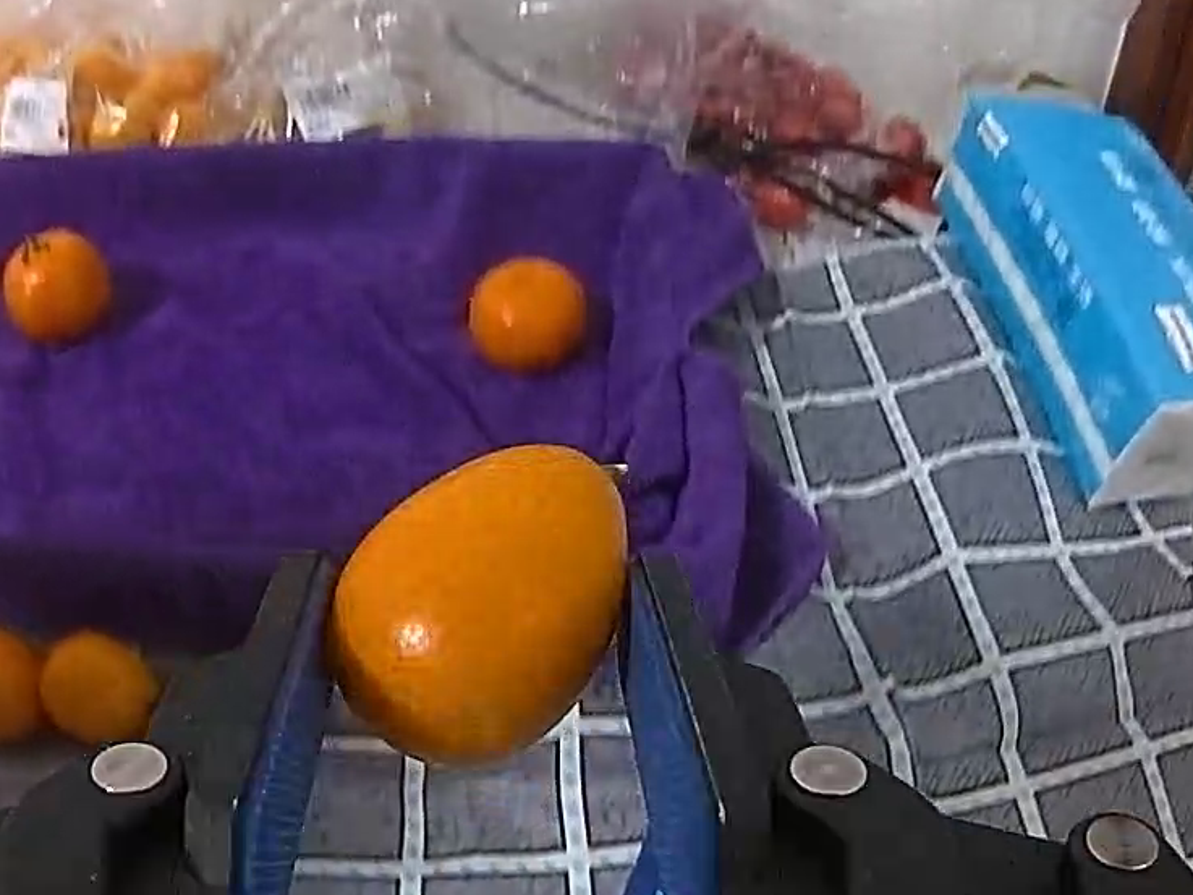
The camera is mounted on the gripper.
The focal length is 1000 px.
Looking at the picture, what's the actual width of the smooth oval orange fruit at column 481, row 602 (centimeters)? Round it. Don't use digits.
three centimetres
Quick one: depth of the smooth oval orange fruit at column 481, row 602 (centimeters)? Round it. Don't use digits.
ten centimetres
What's the distance to the purple towel at column 284, row 369 from the camera position (centimeters)? Round it. Don't use digits.
thirty-five centimetres
